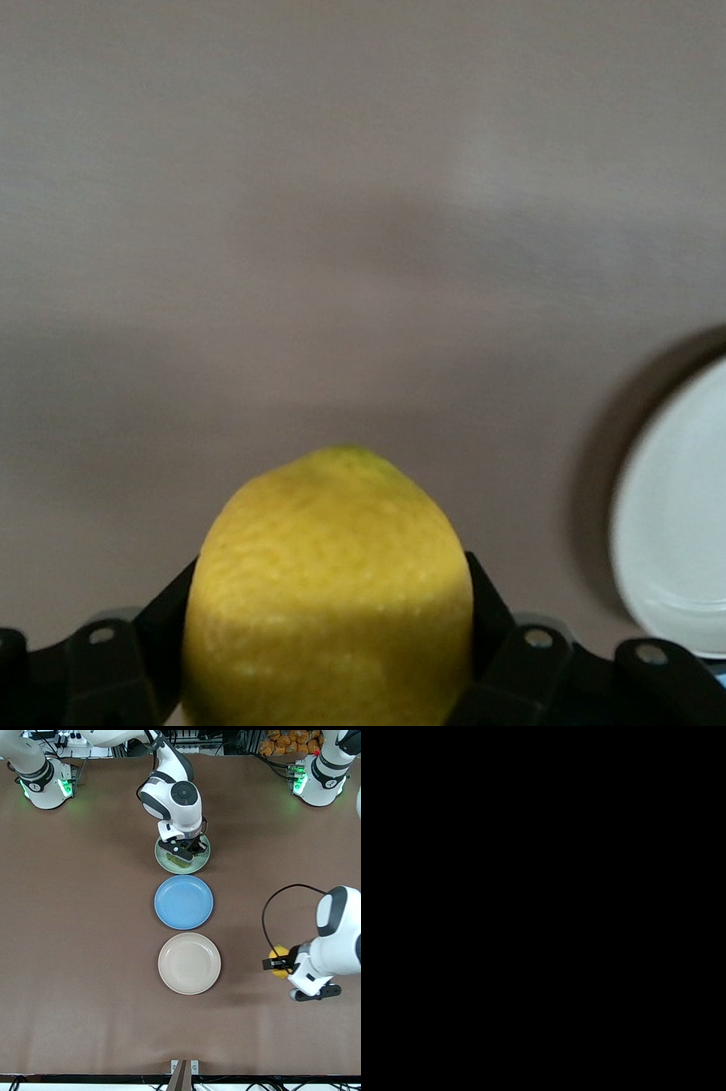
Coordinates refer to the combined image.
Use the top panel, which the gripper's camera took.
camera-to-lemon at 328,590 distance:
10.4 cm
closer to camera (the surface at 128,628 vs the surface at 345,199):
The surface at 128,628
which nearer the surface at 88,176 or the surface at 317,584:
The surface at 317,584
depth at the surface at 711,27:
26.7 cm
viewer distance to the surface at 128,86:
23.5 cm
camera range to the surface at 548,238:
27.9 cm
